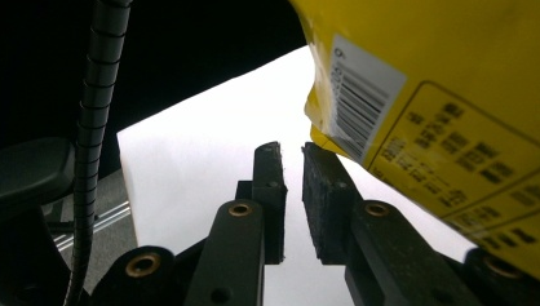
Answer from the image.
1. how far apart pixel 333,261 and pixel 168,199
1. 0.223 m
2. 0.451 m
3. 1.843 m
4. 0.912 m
1. 0.223 m
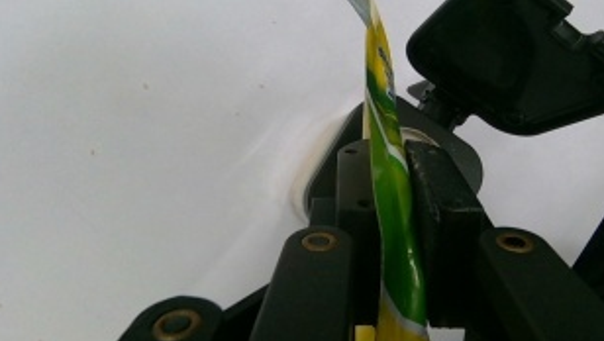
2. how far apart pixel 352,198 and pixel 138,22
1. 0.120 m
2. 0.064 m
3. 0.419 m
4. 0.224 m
4. 0.224 m
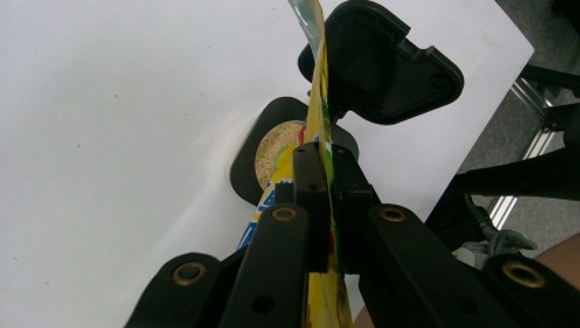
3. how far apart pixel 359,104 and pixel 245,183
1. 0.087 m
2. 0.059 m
1. 0.087 m
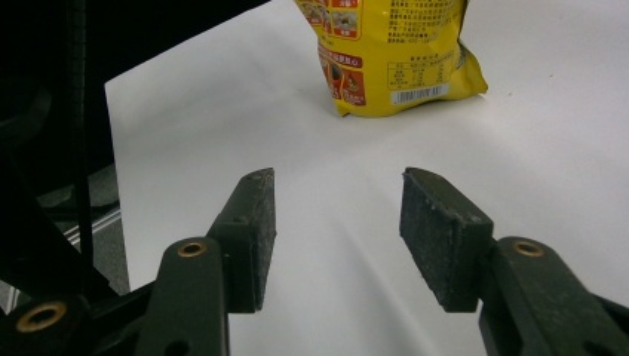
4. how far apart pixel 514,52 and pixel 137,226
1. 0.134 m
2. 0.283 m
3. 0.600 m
2. 0.283 m
